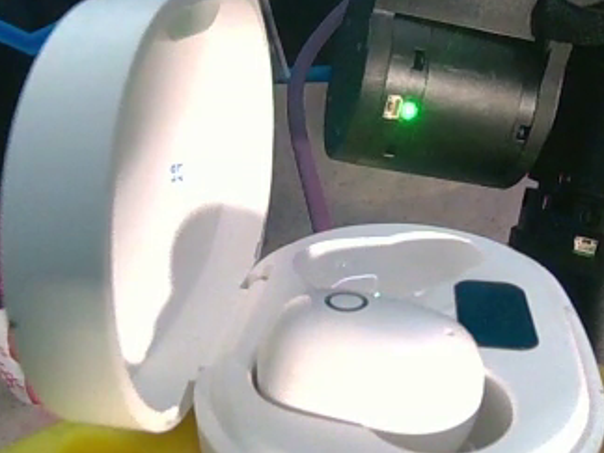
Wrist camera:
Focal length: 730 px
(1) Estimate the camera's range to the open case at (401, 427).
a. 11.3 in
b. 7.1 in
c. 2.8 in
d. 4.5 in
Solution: c. 2.8 in
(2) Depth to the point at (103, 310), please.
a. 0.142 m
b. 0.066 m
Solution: b. 0.066 m
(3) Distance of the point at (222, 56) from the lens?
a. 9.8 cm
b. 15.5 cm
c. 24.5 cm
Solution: a. 9.8 cm
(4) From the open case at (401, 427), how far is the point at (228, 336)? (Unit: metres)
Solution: 0.024 m.
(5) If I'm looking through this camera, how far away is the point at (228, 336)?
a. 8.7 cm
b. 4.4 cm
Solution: a. 8.7 cm
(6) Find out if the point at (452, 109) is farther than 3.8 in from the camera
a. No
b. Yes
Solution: b. Yes
